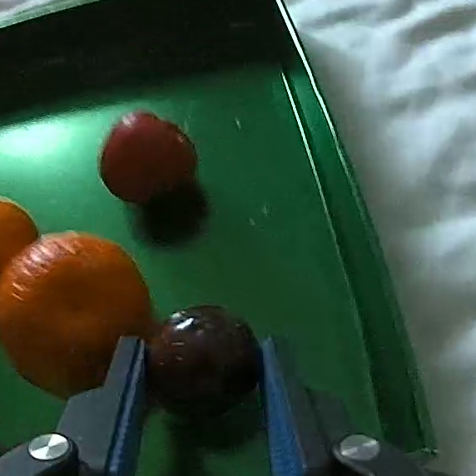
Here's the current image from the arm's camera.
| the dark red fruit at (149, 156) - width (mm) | 32 |
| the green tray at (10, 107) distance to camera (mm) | 239 |
